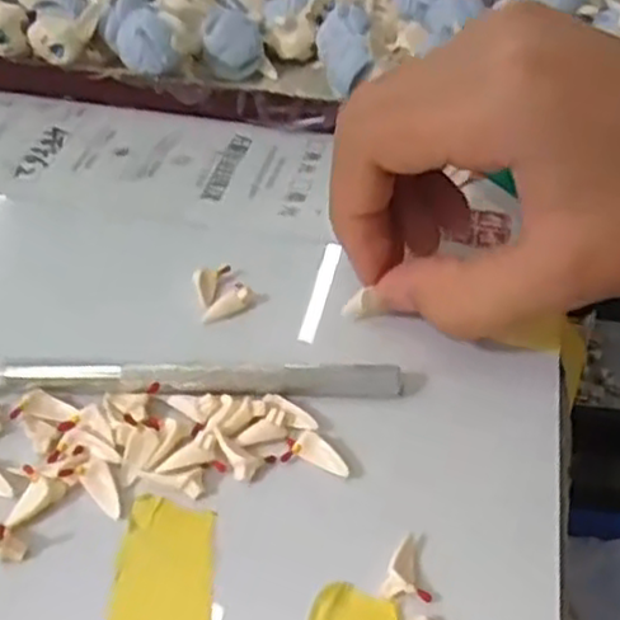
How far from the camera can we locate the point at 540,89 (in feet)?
0.617

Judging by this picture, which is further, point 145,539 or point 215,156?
point 215,156

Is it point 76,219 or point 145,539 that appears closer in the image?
point 145,539

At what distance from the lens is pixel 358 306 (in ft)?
0.805

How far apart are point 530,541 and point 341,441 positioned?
51 millimetres

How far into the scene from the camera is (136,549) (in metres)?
0.186

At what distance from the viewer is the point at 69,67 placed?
33.1cm

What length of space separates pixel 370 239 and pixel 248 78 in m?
0.137

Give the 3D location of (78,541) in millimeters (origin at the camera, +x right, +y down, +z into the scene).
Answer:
(-50, 50, 188)

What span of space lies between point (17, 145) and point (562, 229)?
0.198m

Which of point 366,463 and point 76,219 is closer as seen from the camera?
point 366,463

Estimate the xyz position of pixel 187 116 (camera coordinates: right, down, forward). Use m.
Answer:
(-0.044, -0.070, 0.332)

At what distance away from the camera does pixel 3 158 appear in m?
0.308

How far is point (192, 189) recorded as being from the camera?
29.6 cm

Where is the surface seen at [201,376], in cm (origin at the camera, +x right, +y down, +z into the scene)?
(-2.7, 1.7, 22.0)

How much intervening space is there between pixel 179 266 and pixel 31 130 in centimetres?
9.5

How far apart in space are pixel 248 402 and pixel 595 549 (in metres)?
0.964

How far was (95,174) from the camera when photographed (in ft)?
1.007

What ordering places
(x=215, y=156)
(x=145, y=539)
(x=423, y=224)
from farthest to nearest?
(x=215, y=156) > (x=423, y=224) > (x=145, y=539)

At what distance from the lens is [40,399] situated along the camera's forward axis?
21.6 centimetres

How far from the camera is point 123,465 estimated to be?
0.663ft

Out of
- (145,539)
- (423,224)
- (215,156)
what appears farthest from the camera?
(215,156)

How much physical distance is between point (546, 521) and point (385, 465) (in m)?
0.041
